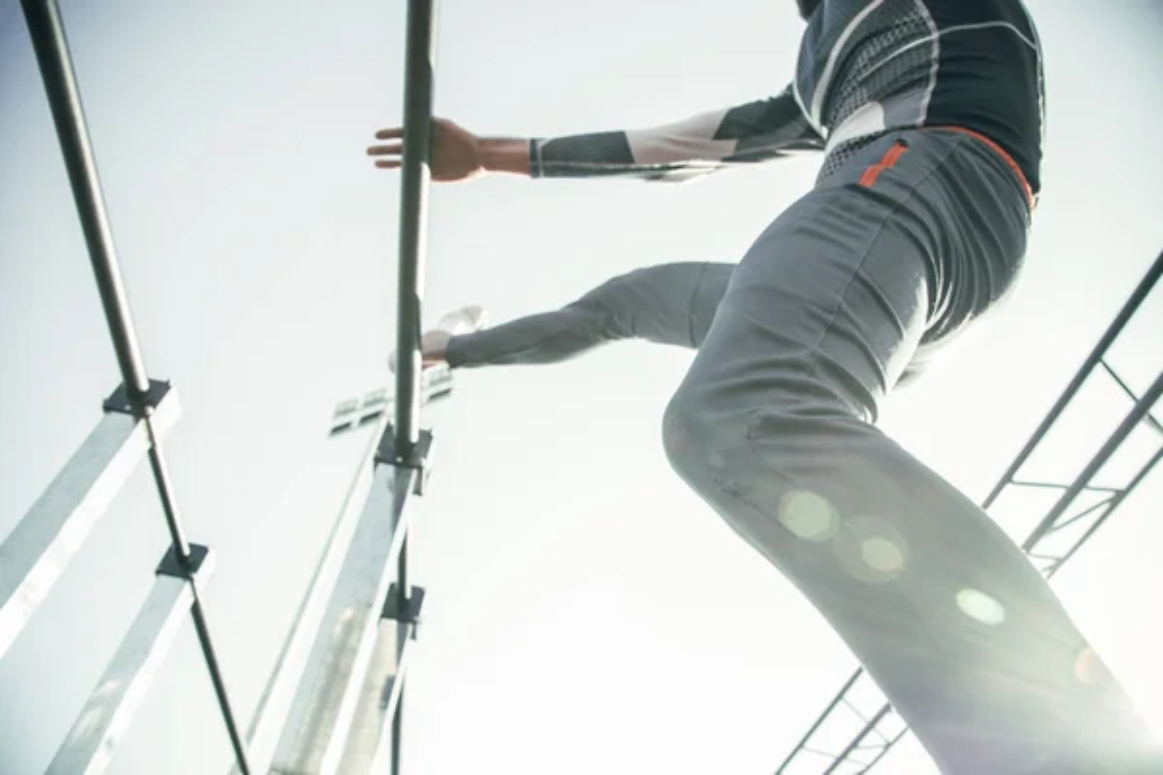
The metal clamp at (409, 456) is roughly 10 centimetres across.
From where the picture was taken, the dark sleeve at (681, 146) is about 143 centimetres away.
